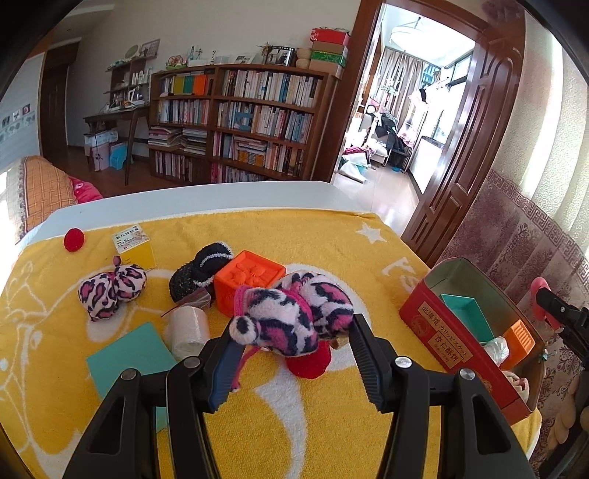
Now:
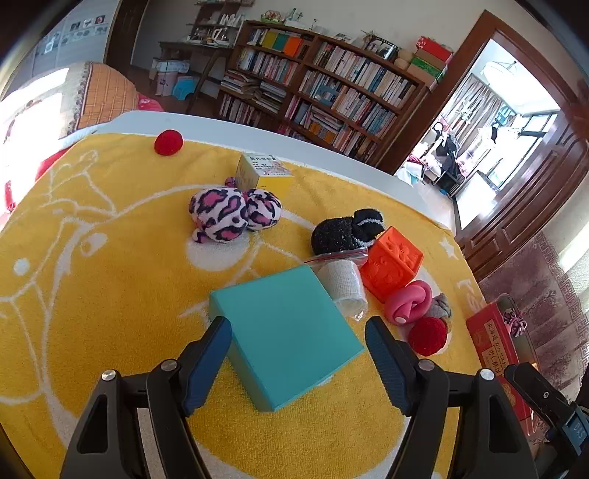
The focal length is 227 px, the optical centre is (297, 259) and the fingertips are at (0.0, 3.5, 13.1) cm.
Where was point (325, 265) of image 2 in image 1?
[174, 314]
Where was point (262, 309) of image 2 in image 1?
[112, 365]
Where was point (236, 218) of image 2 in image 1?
[104, 301]
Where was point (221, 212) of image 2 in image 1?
[93, 299]
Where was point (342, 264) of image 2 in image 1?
[178, 311]
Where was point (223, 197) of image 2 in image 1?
[92, 287]
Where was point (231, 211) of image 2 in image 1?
[99, 297]
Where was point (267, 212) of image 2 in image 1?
[127, 287]
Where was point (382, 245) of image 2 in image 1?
[220, 279]
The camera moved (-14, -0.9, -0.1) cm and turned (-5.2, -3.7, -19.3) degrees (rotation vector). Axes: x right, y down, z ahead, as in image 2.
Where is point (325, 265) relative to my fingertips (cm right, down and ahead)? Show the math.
In image 1: (174, 314)
Lens distortion: too large to triangulate
Estimated depth ≈ 20.3 cm
Right of the camera = (x - centre x) * depth / focal length = (325 - 297) * 20.3 / 227 = 2.5 cm
Down from the camera = (y - centre y) * depth / focal length = (265 - 259) * 20.3 / 227 = 0.5 cm
Offset = (right, down, depth) - fingertips = (2.5, 0.5, 20.3) - (0.0, 3.5, 13.1) = (2.5, -3.0, 7.2) cm
Between the fingers? no
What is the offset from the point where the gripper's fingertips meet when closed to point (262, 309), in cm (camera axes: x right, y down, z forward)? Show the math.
In image 1: (112, 365)
Lens distortion: too large to triangulate
Estimated depth ≈ 14.0 cm
Right of the camera ≈ -2.3 cm
Down from the camera ≈ 3.2 cm
Offset = (right, down, depth) - fingertips = (-2.3, 3.2, 14.0) - (0.0, 3.5, 13.1) = (-2.3, -0.3, 0.9) cm
Between the fingers? maybe
